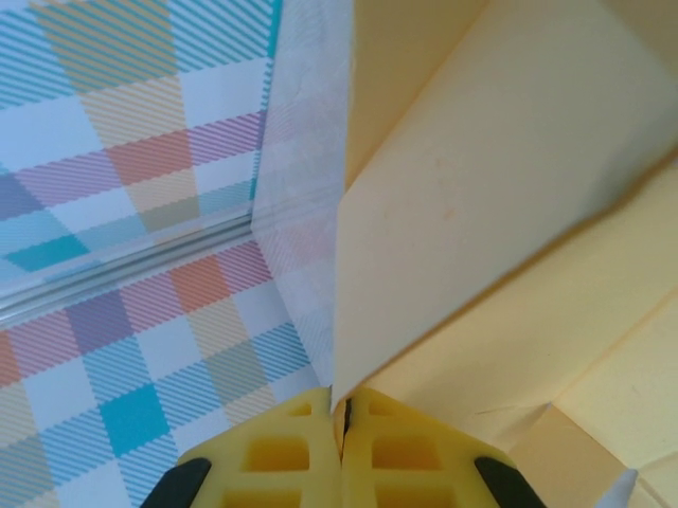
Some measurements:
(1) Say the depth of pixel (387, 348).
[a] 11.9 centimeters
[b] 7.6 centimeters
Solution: [b] 7.6 centimeters
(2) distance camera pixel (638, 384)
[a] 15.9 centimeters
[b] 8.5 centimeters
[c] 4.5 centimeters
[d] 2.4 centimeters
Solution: [a] 15.9 centimeters
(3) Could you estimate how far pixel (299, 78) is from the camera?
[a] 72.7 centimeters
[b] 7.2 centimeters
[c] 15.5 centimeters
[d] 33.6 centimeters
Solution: [d] 33.6 centimeters
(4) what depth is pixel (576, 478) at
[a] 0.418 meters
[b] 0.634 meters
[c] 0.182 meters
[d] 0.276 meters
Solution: [c] 0.182 meters
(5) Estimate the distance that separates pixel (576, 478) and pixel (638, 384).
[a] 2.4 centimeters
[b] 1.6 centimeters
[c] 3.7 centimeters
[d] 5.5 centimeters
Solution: [d] 5.5 centimeters
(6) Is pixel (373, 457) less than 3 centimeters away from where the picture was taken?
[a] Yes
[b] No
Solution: [b] No
